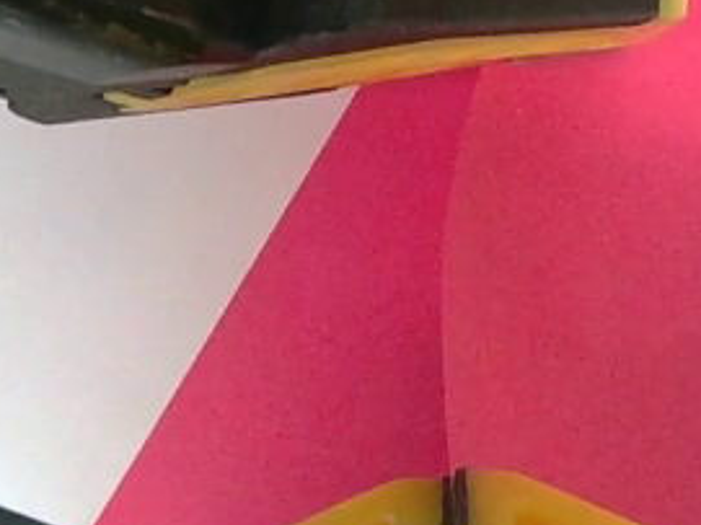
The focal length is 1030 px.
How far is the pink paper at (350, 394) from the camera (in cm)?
15.4
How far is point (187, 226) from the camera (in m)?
0.155
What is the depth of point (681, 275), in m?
0.164
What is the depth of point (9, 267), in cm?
14.9
